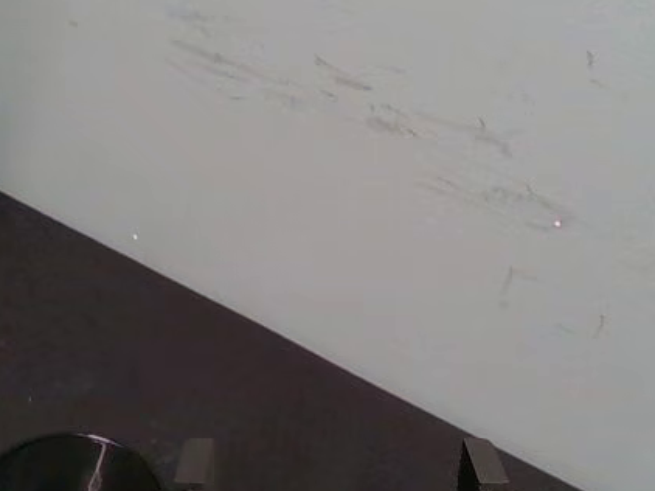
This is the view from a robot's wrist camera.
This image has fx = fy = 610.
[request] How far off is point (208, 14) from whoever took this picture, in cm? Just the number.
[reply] 39.1
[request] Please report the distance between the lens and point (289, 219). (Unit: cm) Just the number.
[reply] 41.7
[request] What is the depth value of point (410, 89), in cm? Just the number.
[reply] 36.9
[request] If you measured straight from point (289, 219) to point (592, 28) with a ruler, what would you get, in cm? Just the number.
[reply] 21.2
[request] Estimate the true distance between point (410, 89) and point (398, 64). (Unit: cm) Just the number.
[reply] 1.6
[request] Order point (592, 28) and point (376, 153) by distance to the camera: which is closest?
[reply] point (592, 28)
